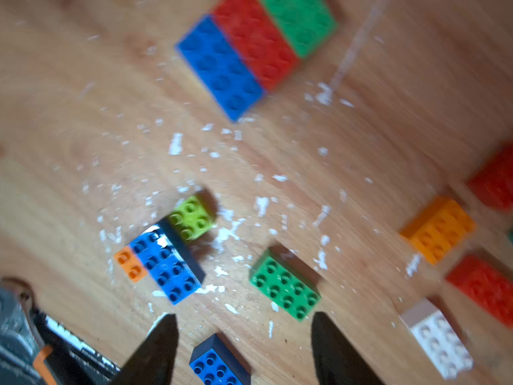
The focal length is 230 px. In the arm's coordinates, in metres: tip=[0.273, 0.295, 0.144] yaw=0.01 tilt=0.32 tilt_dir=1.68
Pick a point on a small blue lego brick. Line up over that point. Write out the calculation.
Small blue lego brick: pixel (224, 376)
Spot straight below the gripper: (252, 231)
Offset right in the picture ≈ -0.026 m
Offset up in the picture ≈ -0.138 m
Picture right, in the arm's axes = (cos(yaw), sin(yaw)) = (cos(0.01), sin(0.01)) = (1.000, 0.010)
Picture up, in the arm's axes = (-sin(yaw), cos(yaw)) = (-0.010, 1.000)
Move = offset right × picture right + offset up × picture up = -0.026 × (1.000, 0.010) + (-0.138) × (-0.010, 1.000) = (-0.025, -0.138) m
Goal = tip + move = (0.273, 0.295) + (-0.025, -0.138) = (0.248, 0.157) m
Length of the move = √((-0.025)² + (-0.138)²) = 0.140 m
Lined up before the move (within 0.02 m)? 0.140 ≥ 0.02, so no
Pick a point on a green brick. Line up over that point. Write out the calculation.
Green brick: pixel (278, 282)
Spot straight below the gripper: (252, 231)
Offset right in the picture ≈ 0.026 m
Offset up in the picture ≈ -0.040 m
Picture right, in the arm's axes = (cos(yaw), sin(yaw)) = (cos(0.01), sin(0.01)) = (1.000, 0.010)
Picture up, in the arm's axes = (-sin(yaw), cos(yaw)) = (-0.010, 1.000)
Move = offset right × picture right + offset up × picture up = 0.026 × (1.000, 0.010) + (-0.040) × (-0.010, 1.000) = (0.026, -0.040) m
Goal = tip + move = (0.273, 0.295) + (0.026, -0.040) = (0.299, 0.255) m
Length of the move = √(0.026² + (-0.040)²) = 0.048 m
Lined up before the move (within 0.02 m)? 0.048 ≥ 0.02, so no
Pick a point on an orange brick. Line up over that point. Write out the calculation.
Orange brick: pixel (442, 224)
Spot straight below the gripper: (252, 231)
Offset right in the picture ≈ 0.167 m
Offset up in the picture ≈ 0.013 m
Picture right, in the arm's axes = (cos(yaw), sin(yaw)) = (cos(0.01), sin(0.01)) = (1.000, 0.010)
Picture up, in the arm's axes = (-sin(yaw), cos(yaw)) = (-0.010, 1.000)
Move = offset right × picture right + offset up × picture up = 0.167 × (1.000, 0.010) + 0.013 × (-0.010, 1.000) = (0.167, 0.015) m
Goal = tip + move = (0.273, 0.295) + (0.167, 0.015) = (0.440, 0.310) m
Length of the move = √(0.167² + 0.015²) = 0.168 m
Lined up before the move (within 0.02 m)? 0.168 ≥ 0.02, so no
